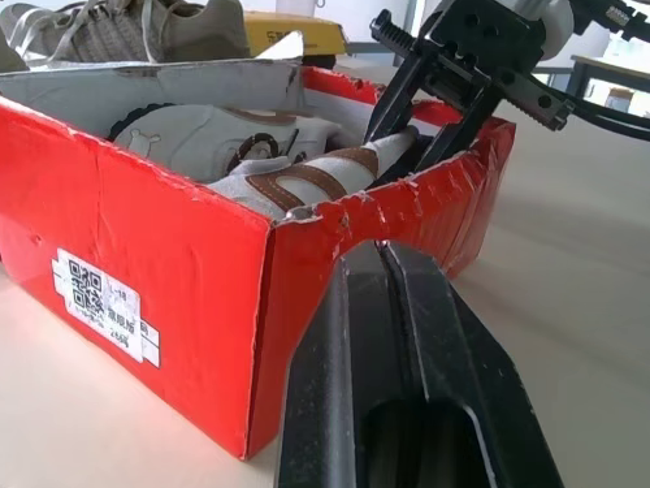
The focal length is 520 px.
- From where this photo was taken, how far away is the white QR-code sticker seen at (104, 299)?
- 16.8cm
- Compared with the point at (73, 318), is the point at (264, 372) farther from the camera?
- No
- Depth to the point at (191, 413), please.
- 15.9cm
- Say how far the point at (290, 257) is from the point at (245, 116).
- 14.1cm
- I need to know which of the point at (219, 124) and the point at (284, 470) is farther from the camera.
- The point at (219, 124)
- How far back from the lens is the point at (290, 257)?
- 12.6cm
